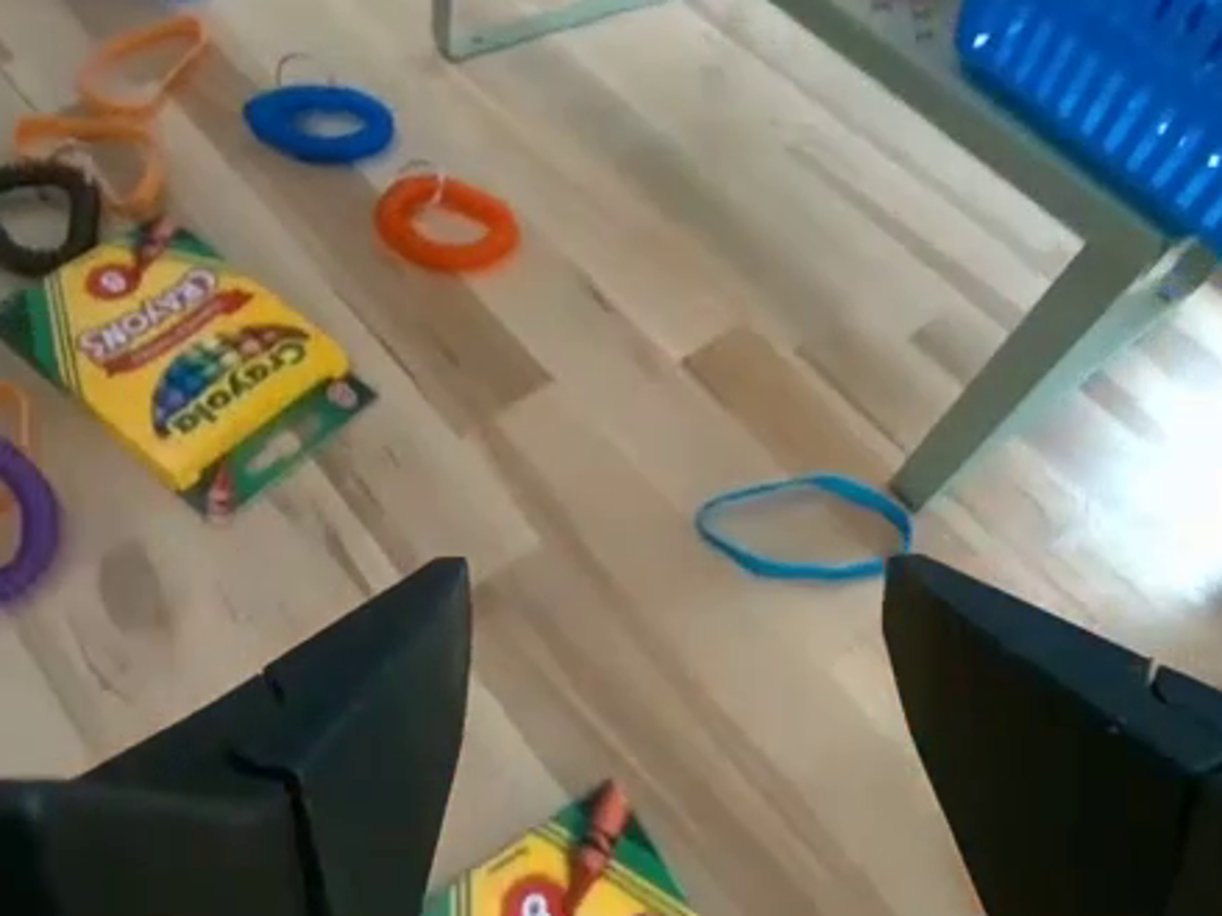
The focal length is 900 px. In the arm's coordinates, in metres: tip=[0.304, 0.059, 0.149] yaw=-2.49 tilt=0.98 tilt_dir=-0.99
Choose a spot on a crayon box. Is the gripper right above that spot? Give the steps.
Crayon box: pixel (569, 878)
Going straight down, the gripper lands at: (585, 843)
Gap right in the image ≈ -0.004 m
Gap up in the image ≈ -0.008 m
Image right, in the arm's axes = (cos(yaw), sin(yaw)) = (cos(-2.49), sin(-2.49)) = (-0.795, -0.606)
Image up, in the arm's axes = (-sin(yaw), cos(yaw)) = (0.606, -0.795)
Move = gap right * image right + gap up * image up = -0.004 * (-0.795, -0.606) + (-0.008) * (0.606, -0.795) = (-0.002, 0.009) m
Goal = tip + move = (0.304, 0.059) + (-0.002, 0.009) = (0.302, 0.068) m
Length of the move = sqrt((-0.002)^2 + 0.009^2) = 0.009 m
Lined up (within 0.02 m)? 0.009 < 0.02, so yes
